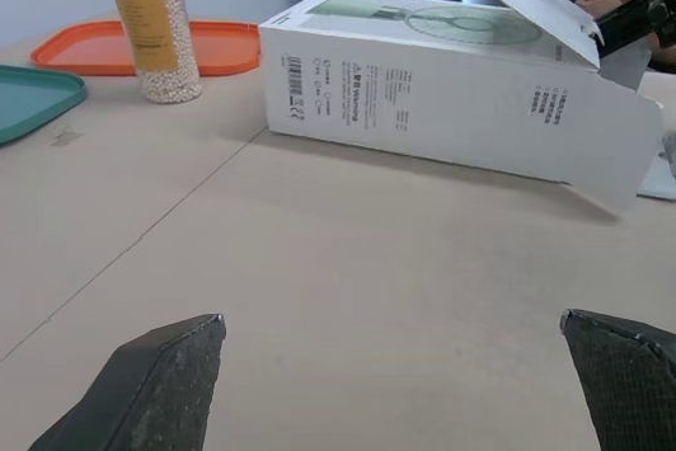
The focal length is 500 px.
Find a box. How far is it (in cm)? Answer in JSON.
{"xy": [422, 95], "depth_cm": 36.5}
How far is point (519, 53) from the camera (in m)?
0.340
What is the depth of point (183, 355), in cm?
7.9
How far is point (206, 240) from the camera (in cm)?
30.7
